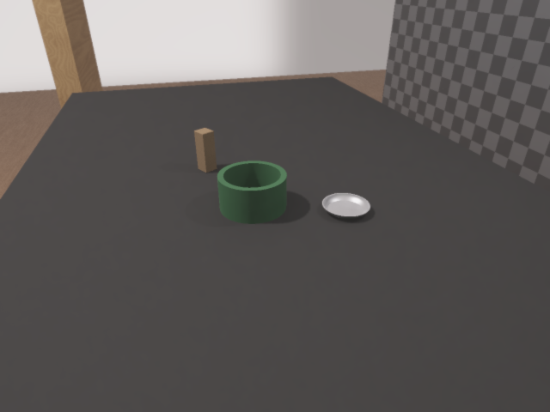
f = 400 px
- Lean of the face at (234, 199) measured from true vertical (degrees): 0
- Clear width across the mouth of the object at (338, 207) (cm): 6
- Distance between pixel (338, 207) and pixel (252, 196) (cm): 13
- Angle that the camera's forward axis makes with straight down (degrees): 60
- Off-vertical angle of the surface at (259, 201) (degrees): 0
